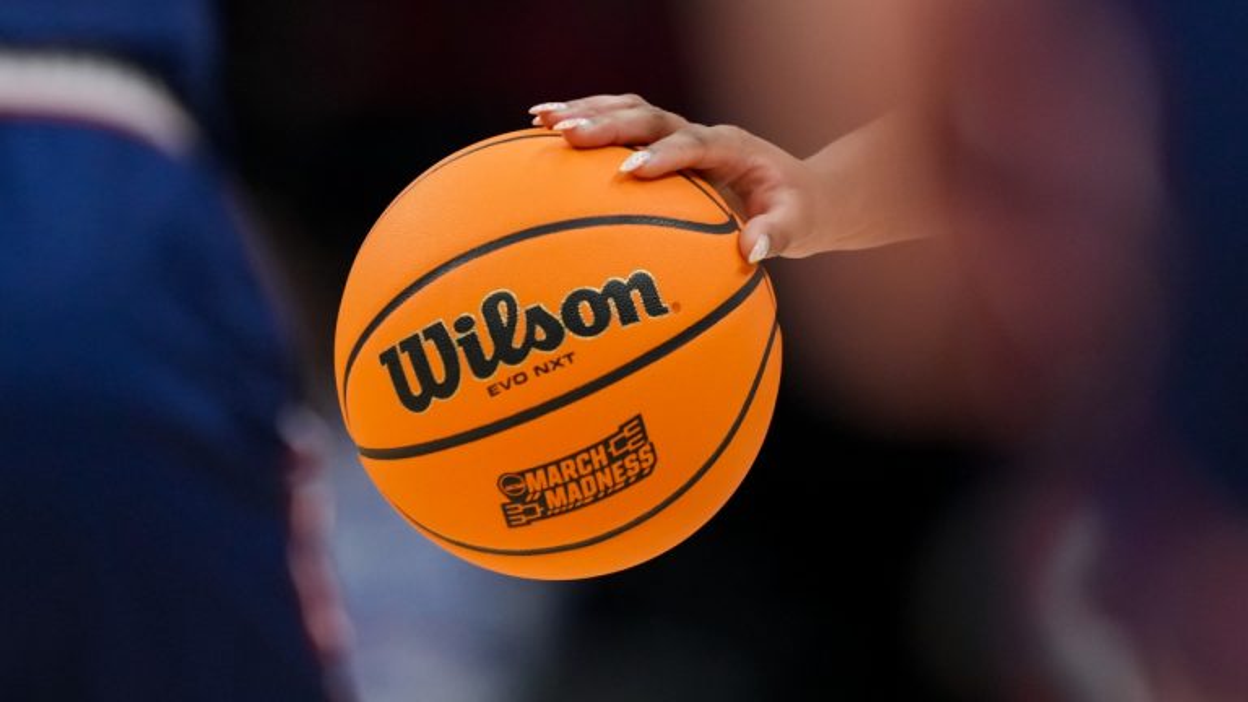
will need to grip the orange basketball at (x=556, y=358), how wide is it 22.8 centimetres.
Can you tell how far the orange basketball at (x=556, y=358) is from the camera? 103.4 centimetres.
